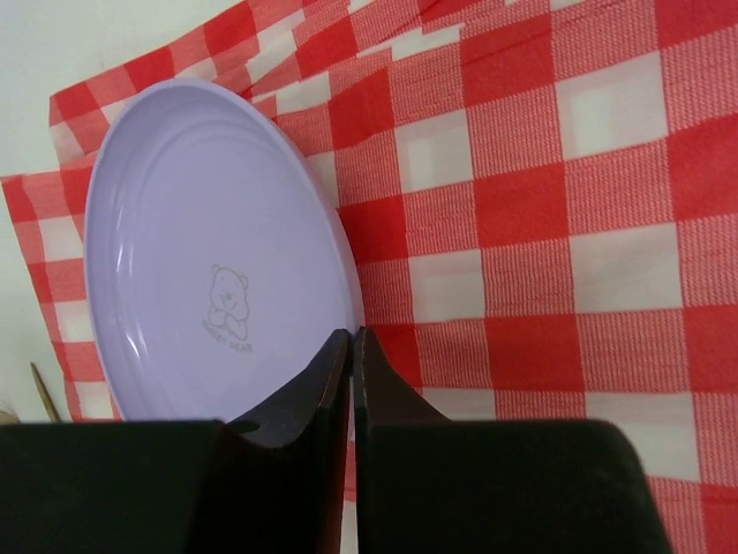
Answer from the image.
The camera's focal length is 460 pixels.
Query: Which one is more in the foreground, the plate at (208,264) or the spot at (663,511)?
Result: Pretty sure it's the spot at (663,511).
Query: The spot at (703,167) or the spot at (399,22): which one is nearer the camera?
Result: Should be the spot at (703,167).
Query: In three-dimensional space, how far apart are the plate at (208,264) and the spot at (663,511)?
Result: Somewhere around 20.9 centimeters.
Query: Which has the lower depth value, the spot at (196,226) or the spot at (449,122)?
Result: The spot at (449,122) is closer to the camera.
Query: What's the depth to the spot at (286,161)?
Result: Somewhere near 18.0 centimeters.
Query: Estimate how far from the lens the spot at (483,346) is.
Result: 17.9 centimeters from the camera.
